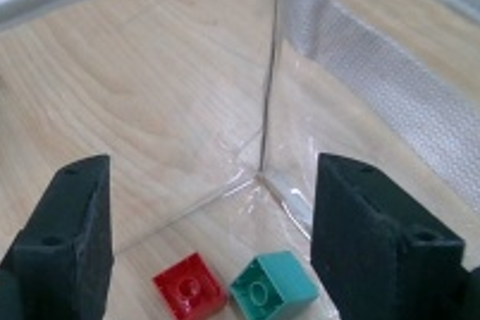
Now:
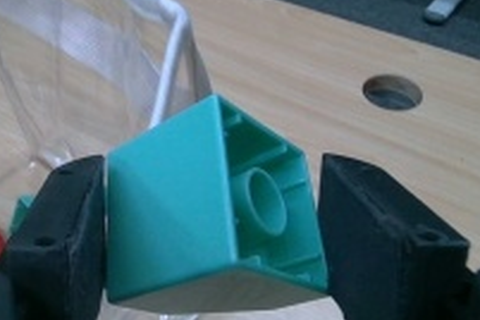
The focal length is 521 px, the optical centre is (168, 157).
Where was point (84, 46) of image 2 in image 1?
[452, 156]
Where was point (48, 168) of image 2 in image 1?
[277, 200]
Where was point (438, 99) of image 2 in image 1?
out of view
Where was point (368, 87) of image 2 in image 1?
out of view
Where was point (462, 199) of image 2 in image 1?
out of view
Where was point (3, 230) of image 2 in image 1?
[220, 274]
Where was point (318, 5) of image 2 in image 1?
out of view
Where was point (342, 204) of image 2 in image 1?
on the gripper
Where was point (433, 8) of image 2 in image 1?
out of view
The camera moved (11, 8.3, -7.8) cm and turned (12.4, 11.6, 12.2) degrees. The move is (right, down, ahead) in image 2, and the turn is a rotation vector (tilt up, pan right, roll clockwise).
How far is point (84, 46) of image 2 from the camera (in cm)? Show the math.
In image 1: (452, 156)
Lens distortion: small
With the camera's turn undone = (452, 156) rotated by (-12.4, -11.6, -12.2) degrees = (335, 220)
Disparity in x = 335 - 84 = 251 px
Pixels from centre = 335 - 168 = 167 px
Depth = (focal length * move right - pixels from centre * move ahead) / disparity = (521 * 11 - 167 * (-7.8)) / 251 = (5731 - (-1302.6)) / 251 = 7033.6 / 251 = 28.0 cm
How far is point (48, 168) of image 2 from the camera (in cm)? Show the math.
In image 1: (277, 200)
Lens distortion: small
With the camera's turn undone = (277, 200) rotated by (-12.4, -11.6, -12.2) degrees = (191, 301)
Disparity in x = 191 - 48 = 143 px
Pixels from centre = 191 - 168 = 23 px
Depth = (focal length * move right - pixels from centre * move ahead) / disparity = (521 * 11 - 23 * (-7.8)) / 143 = (5731 - (-179.4)) / 143 = 5910.4 / 143 = 41.3 cm
